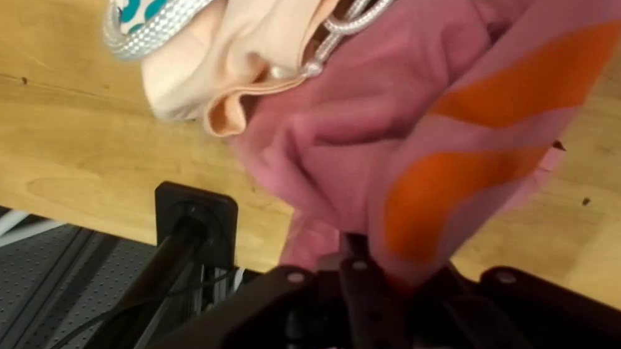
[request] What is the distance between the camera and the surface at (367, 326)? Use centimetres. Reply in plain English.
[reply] From the viewpoint of this photo, the surface at (367, 326) is 9.4 centimetres away.
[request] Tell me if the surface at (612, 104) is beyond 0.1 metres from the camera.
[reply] Yes
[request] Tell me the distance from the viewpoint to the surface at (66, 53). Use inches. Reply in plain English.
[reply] The depth of the surface at (66, 53) is 14.1 inches.
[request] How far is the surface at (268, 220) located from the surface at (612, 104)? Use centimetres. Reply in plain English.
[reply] The surface at (268, 220) and the surface at (612, 104) sit about 26.2 centimetres from each other.
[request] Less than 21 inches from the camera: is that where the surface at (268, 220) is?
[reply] Yes
